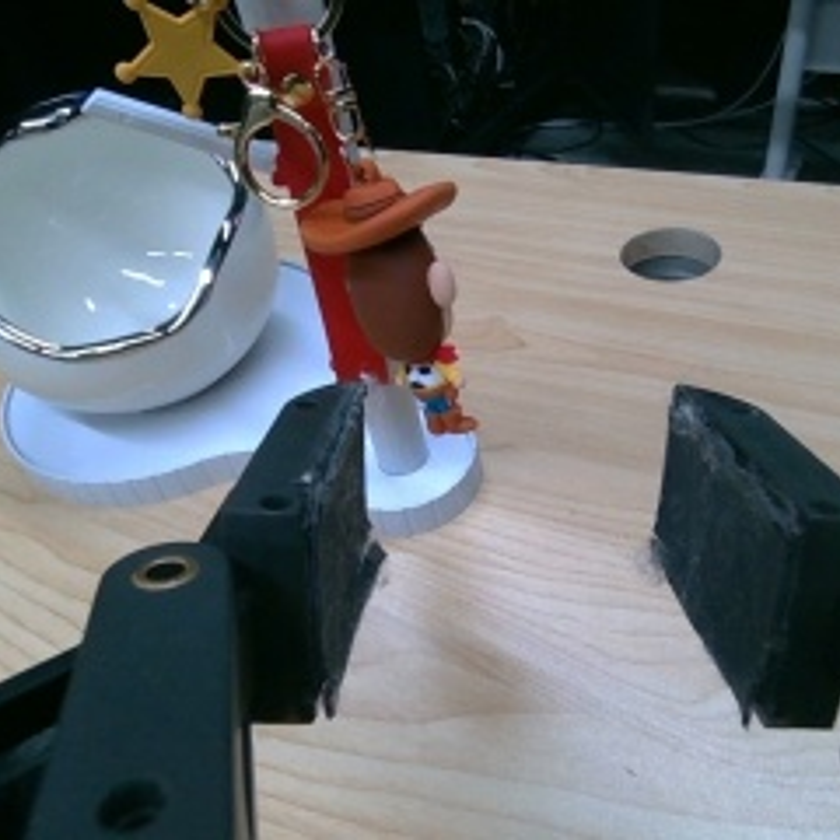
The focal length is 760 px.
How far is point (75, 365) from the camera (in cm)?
28.4
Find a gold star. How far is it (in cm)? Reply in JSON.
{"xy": [183, 57], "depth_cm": 17.5}
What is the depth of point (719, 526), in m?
0.090
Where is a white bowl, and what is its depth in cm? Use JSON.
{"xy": [106, 271], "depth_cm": 36.1}
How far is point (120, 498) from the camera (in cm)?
31.5
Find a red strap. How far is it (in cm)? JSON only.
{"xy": [288, 47], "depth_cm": 17.3}
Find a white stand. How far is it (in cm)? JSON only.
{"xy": [106, 460], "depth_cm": 32.1}
